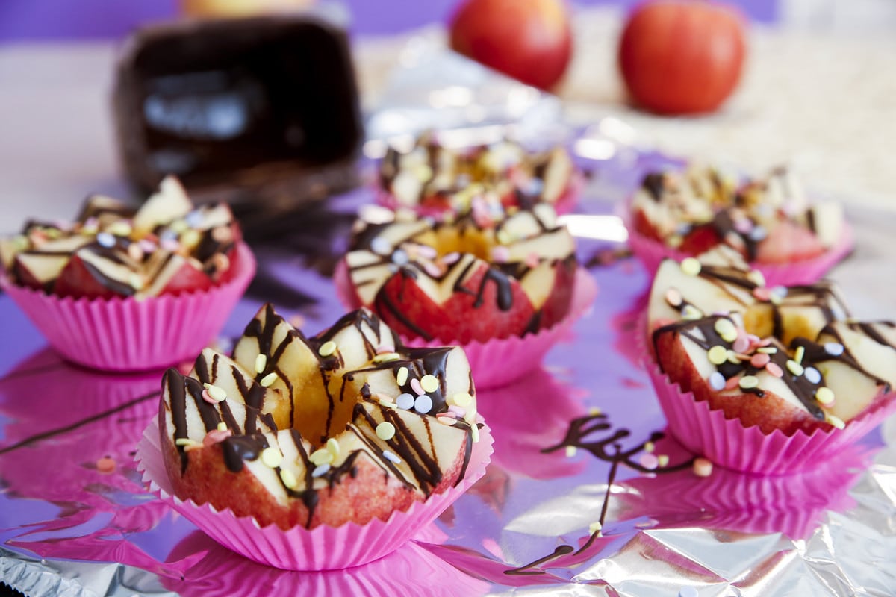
**Question:** Next, the distance between the chocolate in container seen at x=240, y=108 and the pink cupcake liner seen at x=299, y=537. [centimetres]
**Answer:** 27.1

**Question:** Estimate depth: the point at x=316, y=504. [centimetres]
**Answer:** 32.5

**Question:** What is the range offset of the chocolate in container seen at x=240, y=108 behind the point at x=68, y=272 (centimetres)?
**Answer:** 15.8

**Question:** So how far away from us is the pink cupcake liner seen at x=299, y=537 in this picture (centimetres)?
**Answer:** 32.8

**Question:** In this picture, how far from the camera is the point at x=488, y=490 (centimetres)?
**Answer:** 37.3

**Question:** Tell me how far into the scene the point at x=491, y=338 sits, measured from the camera. [centimetres]
**Answer:** 40.3

